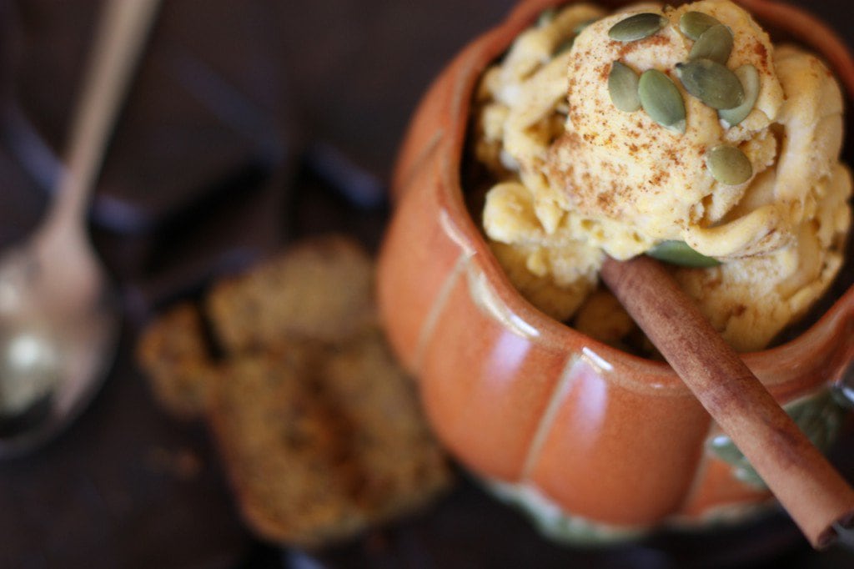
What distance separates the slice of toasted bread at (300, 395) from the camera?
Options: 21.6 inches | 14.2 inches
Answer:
14.2 inches
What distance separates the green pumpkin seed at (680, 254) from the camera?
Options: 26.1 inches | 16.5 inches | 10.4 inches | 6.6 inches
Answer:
10.4 inches
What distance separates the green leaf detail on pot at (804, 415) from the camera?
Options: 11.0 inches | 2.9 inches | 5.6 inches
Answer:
11.0 inches
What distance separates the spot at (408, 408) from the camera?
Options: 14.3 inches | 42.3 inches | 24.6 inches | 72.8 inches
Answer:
14.3 inches
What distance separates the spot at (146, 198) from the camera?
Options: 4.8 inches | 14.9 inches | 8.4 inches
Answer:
14.9 inches
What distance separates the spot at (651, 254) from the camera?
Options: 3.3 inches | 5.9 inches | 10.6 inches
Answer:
10.6 inches
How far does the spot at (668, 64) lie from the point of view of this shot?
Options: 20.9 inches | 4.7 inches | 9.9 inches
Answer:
9.9 inches
